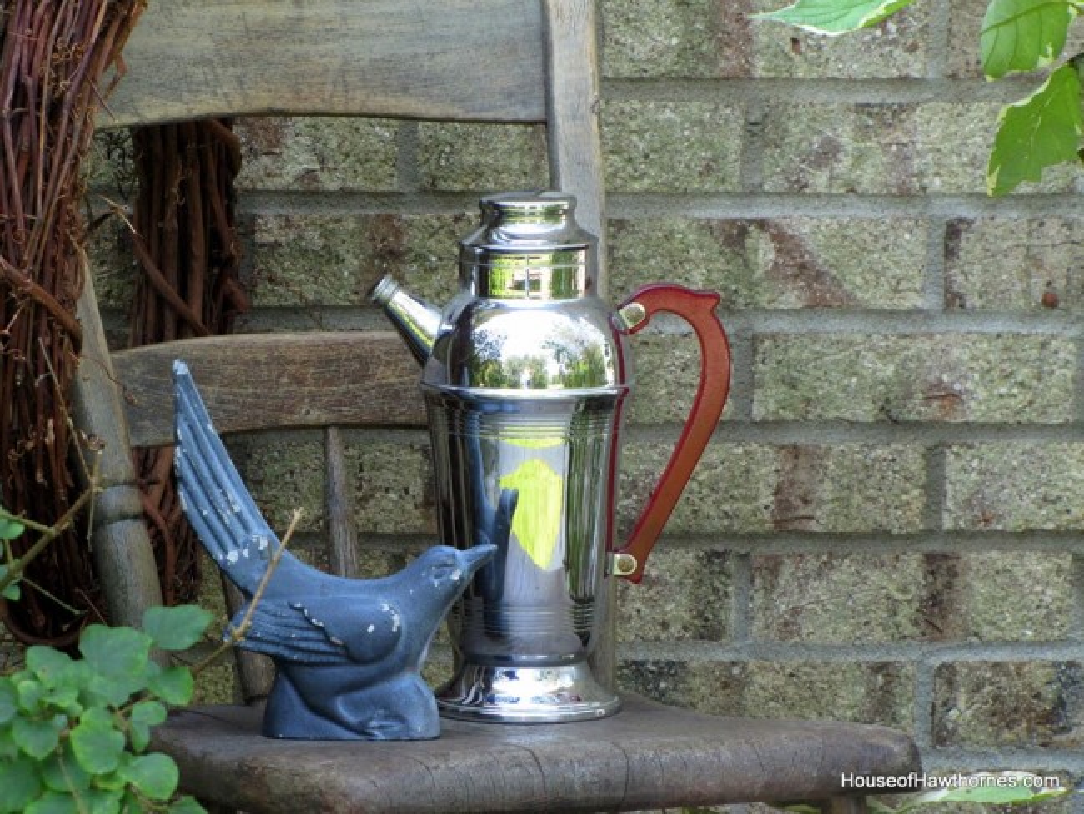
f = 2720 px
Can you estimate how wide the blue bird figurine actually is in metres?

0.18 m

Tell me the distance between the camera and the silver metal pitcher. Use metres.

1.56 m

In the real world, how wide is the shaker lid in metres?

0.08 m

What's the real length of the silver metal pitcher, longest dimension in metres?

0.30 m

